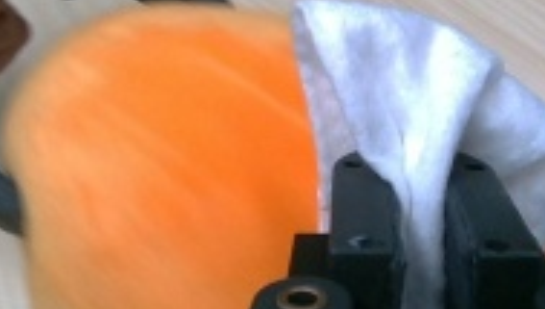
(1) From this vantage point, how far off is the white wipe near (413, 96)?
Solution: 4.1 inches or so.
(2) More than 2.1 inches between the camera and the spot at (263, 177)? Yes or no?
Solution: Yes
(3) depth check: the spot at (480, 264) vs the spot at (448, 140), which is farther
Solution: Looks like the spot at (448, 140).
